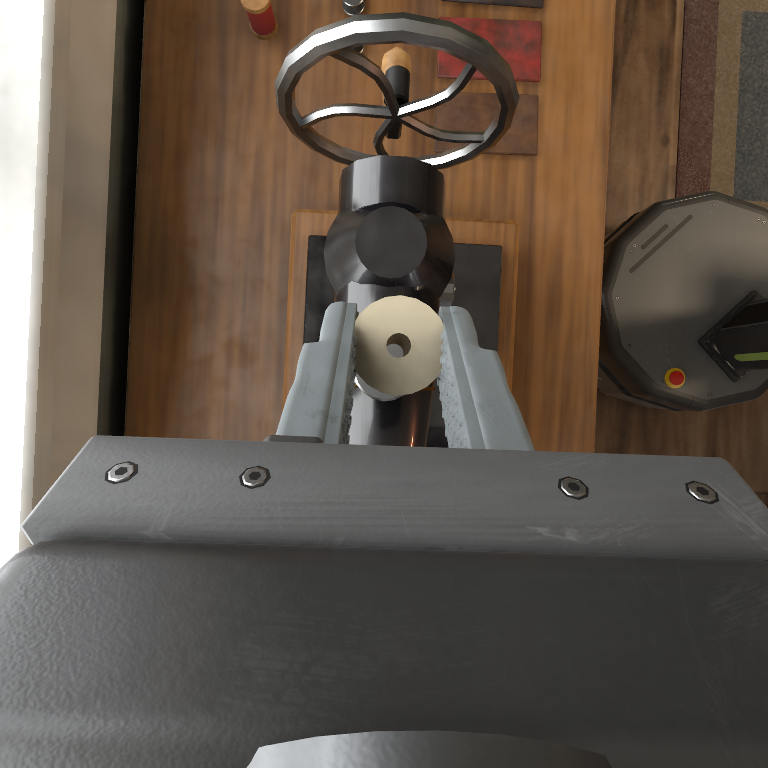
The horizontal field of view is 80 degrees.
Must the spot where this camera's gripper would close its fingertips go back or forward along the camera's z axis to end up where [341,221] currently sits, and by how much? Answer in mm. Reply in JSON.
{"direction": "forward", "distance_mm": 105}

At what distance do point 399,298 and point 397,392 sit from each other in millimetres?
30

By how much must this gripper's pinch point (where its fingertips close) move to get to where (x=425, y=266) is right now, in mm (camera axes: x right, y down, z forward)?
(19, -46, 93)

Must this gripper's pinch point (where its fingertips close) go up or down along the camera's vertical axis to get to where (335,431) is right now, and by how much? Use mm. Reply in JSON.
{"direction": "down", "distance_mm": 30}

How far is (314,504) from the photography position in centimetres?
6.8

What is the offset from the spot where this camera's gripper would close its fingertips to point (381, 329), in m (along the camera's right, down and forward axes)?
(-0.005, 0.002, -0.017)

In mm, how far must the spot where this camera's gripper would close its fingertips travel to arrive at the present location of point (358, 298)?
104

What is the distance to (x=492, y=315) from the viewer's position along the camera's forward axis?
1.531 ft

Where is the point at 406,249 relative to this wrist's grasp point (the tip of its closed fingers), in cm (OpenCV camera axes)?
(0.8, -5.5, 8.9)

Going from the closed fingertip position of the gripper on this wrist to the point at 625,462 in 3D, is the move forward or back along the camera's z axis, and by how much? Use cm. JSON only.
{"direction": "back", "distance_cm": 8.5}

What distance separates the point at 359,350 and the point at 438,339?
0.026m

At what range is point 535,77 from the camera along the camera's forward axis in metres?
0.525

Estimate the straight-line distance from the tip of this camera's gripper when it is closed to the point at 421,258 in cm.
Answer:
10.3

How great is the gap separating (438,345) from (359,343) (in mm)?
25

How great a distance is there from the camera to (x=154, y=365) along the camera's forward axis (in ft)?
1.708

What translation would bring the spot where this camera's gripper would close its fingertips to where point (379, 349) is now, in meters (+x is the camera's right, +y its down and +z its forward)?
(-0.006, 0.009, -0.017)

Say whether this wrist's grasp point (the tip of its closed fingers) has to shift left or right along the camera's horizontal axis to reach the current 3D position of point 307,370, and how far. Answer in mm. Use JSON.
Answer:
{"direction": "left", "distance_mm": 25}

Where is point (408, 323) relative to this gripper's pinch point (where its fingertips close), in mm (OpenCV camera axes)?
(3, 0, -17)

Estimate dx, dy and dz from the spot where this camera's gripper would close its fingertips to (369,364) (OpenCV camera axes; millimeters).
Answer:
(-9, 13, -18)

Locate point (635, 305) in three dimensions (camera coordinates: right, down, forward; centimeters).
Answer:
(58.6, -18.3, 105.9)
